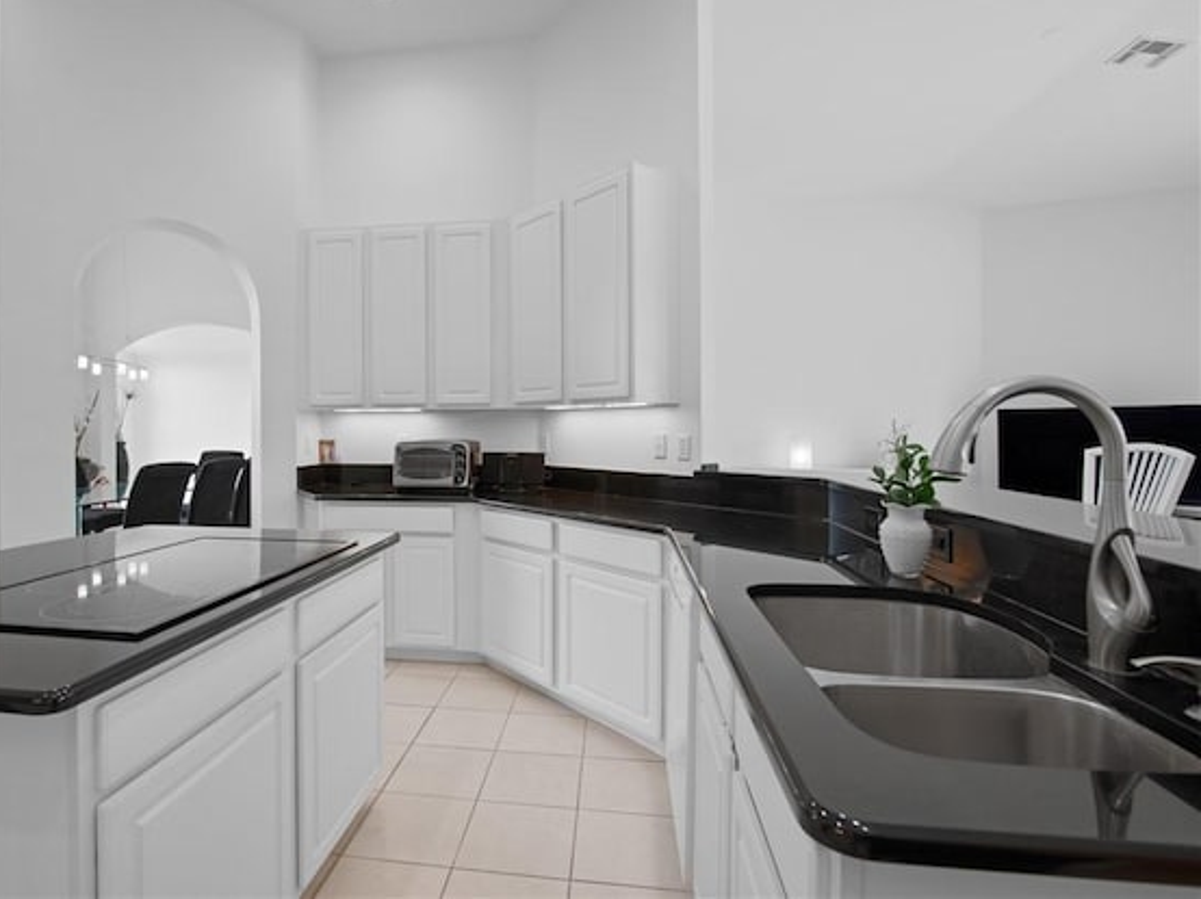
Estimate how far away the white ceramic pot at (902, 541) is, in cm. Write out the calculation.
Edge pixels: (905, 505), (905, 579)
Real span ≈ 16.2 cm
Span in pixels = 579 - 505 = 74 px
Focal length ≈ 720 px
Distance = focal length × real span / span in pixels = 720 × 16.2 / 74 = 157.6 cm
